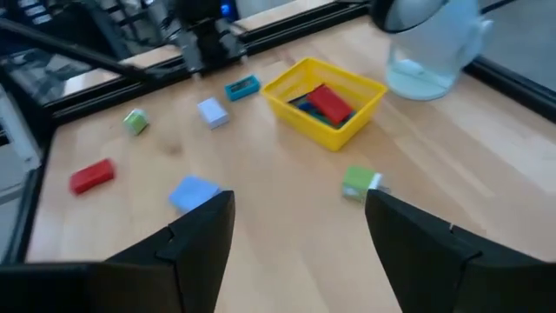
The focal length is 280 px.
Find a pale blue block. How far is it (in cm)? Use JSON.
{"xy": [213, 112], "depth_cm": 47.9}
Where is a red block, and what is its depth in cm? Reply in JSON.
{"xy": [99, 173], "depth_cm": 43.0}
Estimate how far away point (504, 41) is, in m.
1.900
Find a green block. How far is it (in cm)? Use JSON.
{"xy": [361, 178], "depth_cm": 33.0}
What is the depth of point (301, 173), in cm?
38.8
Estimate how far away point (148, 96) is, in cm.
57.3
